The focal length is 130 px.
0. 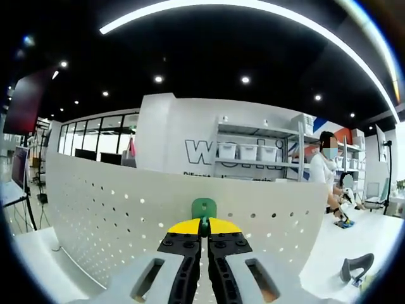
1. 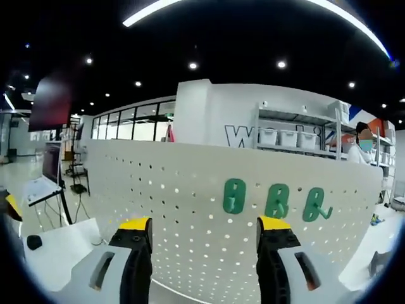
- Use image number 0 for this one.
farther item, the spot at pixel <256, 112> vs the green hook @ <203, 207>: the spot at pixel <256, 112>
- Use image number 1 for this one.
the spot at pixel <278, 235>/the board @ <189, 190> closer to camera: the spot at pixel <278, 235>
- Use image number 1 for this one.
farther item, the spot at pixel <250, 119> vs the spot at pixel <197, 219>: the spot at pixel <250, 119>
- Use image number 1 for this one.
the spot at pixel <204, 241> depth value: 16.6 cm
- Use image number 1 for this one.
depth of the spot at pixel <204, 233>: 16.6 cm
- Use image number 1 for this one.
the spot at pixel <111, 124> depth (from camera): 467.7 cm
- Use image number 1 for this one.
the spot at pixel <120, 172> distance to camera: 22.7 cm
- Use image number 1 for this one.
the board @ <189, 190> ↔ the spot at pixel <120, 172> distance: 16.1 cm
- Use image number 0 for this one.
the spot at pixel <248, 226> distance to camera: 12.9 cm
